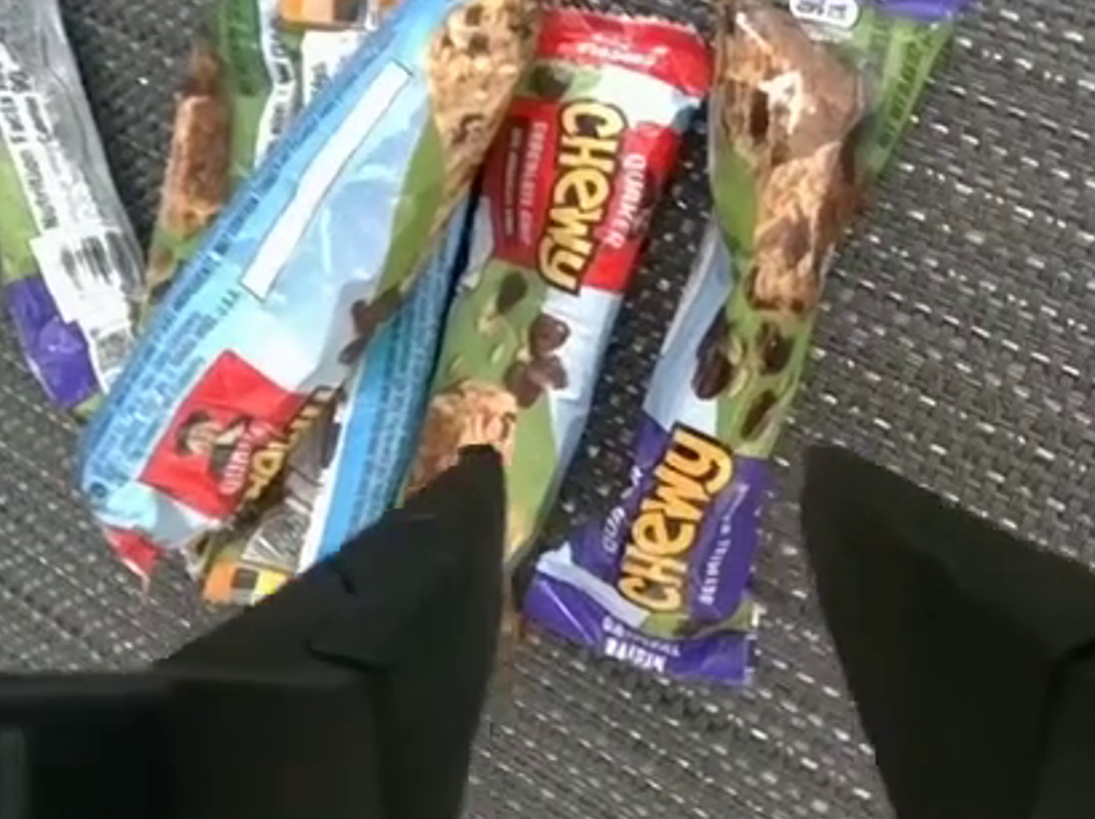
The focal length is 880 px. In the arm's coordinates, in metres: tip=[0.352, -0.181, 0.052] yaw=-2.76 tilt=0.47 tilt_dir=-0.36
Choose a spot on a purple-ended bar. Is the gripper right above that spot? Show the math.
Purple-ended bar: pixel (772, 266)
Going straight down, the gripper lands at: (720, 457)
Offset right in the picture ≈ 0.007 m
Offset up in the picture ≈ 0.029 m
Picture right, in the arm's axes = (cos(yaw), sin(yaw)) = (cos(-2.76), sin(-2.76)) = (-0.928, -0.372)
Picture up, in the arm's axes = (-sin(yaw), cos(yaw)) = (0.372, -0.928)
Move = offset right · picture right + offset up · picture up = 0.007 · (-0.928, -0.372) + 0.029 · (0.372, -0.928) = (0.004, -0.030) m
Target = tip + move = (0.352, -0.181) + (0.004, -0.030) = (0.356, -0.211) m
Length of the move = √(0.004² + (-0.030)²) = 0.030 m
Lined up (within 0.02 m)? 0.030 ≥ 0.02, so no
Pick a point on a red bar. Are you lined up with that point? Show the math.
Red bar: pixel (558, 266)
Going straight down, the gripper lands at: (720, 457)
Offset right in the picture ≈ -0.031 m
Offset up in the picture ≈ 0.030 m
Picture right, in the arm's axes = (cos(yaw), sin(yaw)) = (cos(-2.76), sin(-2.76)) = (-0.928, -0.372)
Picture up, in the arm's axes = (-sin(yaw), cos(yaw)) = (0.372, -0.928)
Move = offset right · picture right + offset up · picture up = -0.031 · (-0.928, -0.372) + 0.030 · (0.372, -0.928) = (0.040, -0.016) m
Target = tip + move = (0.352, -0.181) + (0.040, -0.016) = (0.392, -0.197) m
Length of the move = √(0.040² + (-0.016)²) = 0.043 m
Lined up (within 0.02 m)? 0.043 ≥ 0.02, so no
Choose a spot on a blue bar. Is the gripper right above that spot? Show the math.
Blue bar: pixel (303, 295)
Going straight down, the gripper lands at: (720, 457)
Offset right in the picture ≈ -0.067 m
Offset up in the picture ≈ 0.025 m
Picture right, in the arm's axes = (cos(yaw), sin(yaw)) = (cos(-2.76), sin(-2.76)) = (-0.928, -0.372)
Picture up, in the arm's axes = (-sin(yaw), cos(yaw)) = (0.372, -0.928)
Move = offset right · picture right + offset up · picture up = -0.067 · (-0.928, -0.372) + 0.025 · (0.372, -0.928) = (0.071, 0.002) m
Target = tip + move = (0.352, -0.181) + (0.071, 0.002) = (0.423, -0.179) m
Length of the move = √(0.071² + 0.002²) = 0.071 m
Lined up (within 0.02 m)? 0.071 ≥ 0.02, so no
